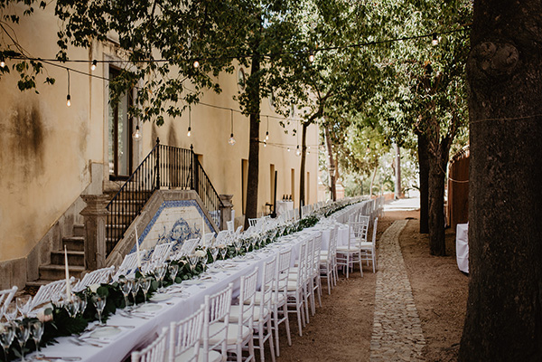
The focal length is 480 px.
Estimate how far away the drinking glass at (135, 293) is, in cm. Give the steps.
Edge pixels: (136, 278), (133, 304)
True span ≈ 22.1 cm
Span in pixels = √((136 − 133)² + (304 − 278)²) = 26 px
Distance = focal length × true span / span in pixels = 480 × 22.1 / 26 = 408.0 cm
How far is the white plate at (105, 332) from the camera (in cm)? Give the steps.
Edge pixels: (90, 333), (121, 331)
True span ≈ 21.4 cm
Span in pixels = √((121 − 90)² + (333 − 331)²) = 31 px
Distance = focal length × true span / span in pixels = 480 × 21.4 / 31 = 331.4 cm
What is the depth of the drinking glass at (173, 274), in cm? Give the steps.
Edge pixels: (173, 264), (173, 282)
True span ≈ 18.4 cm
Span in pixels = 282 − 264 = 18 px
Distance = focal length × true span / span in pixels = 480 × 18.4 / 18 = 490.7 cm
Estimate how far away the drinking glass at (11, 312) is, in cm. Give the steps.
Edge pixels: (15, 303), (6, 321)
True span ≈ 14.1 cm
Span in pixels = √((15 − 6)² + (321 − 303)²) = 20 px
Distance = focal length × true span / span in pixels = 480 × 14.1 / 20 = 338.4 cm
